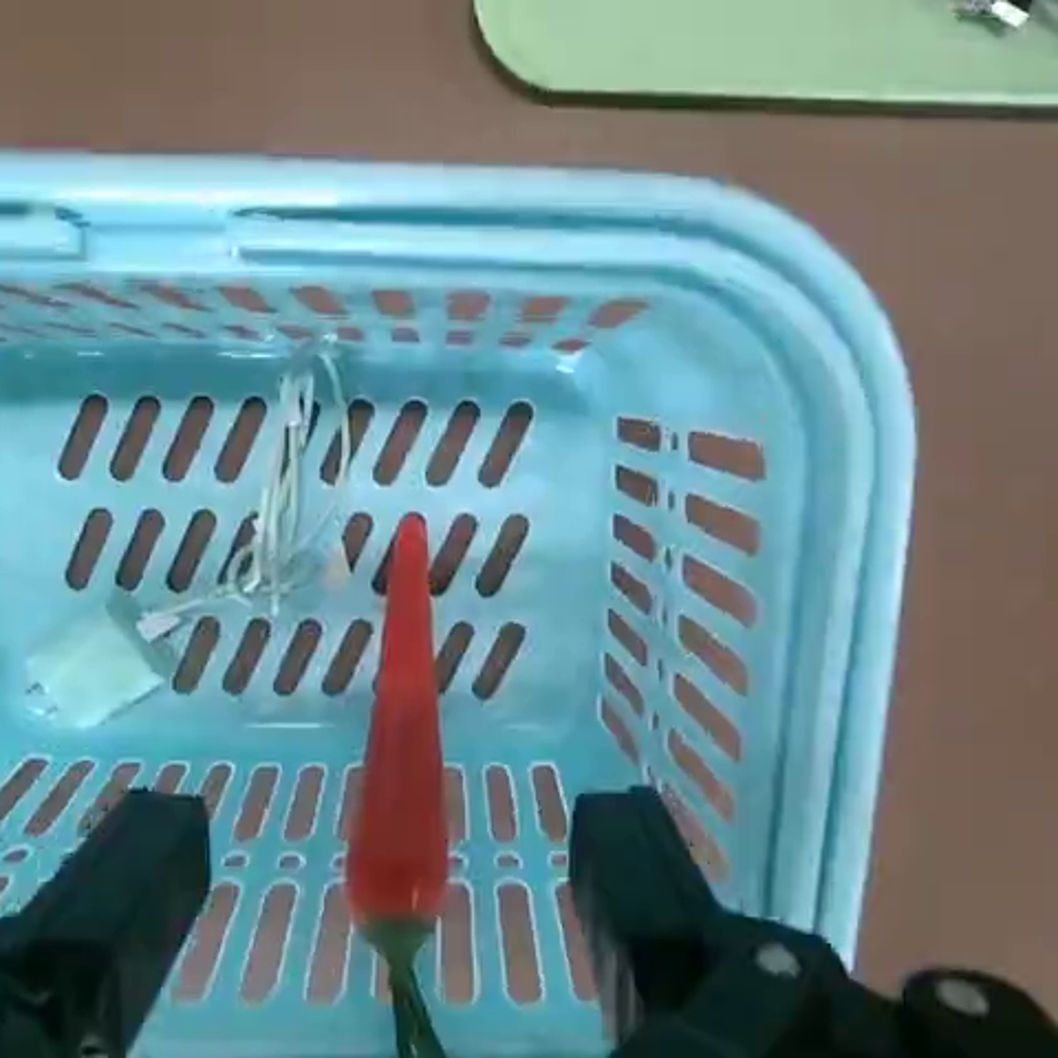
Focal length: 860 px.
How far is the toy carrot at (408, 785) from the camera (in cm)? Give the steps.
Actual size ≈ 2.6 cm
Edges: (362, 785), (444, 785)
Size in pixels = 444 − 362 = 82 px
Distance = focal length × actual size ÷ size in pixels = 860 × 2.6 ÷ 82 = 27.3 cm
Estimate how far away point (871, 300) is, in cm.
17.3
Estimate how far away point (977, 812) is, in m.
0.39
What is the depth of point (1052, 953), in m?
0.40
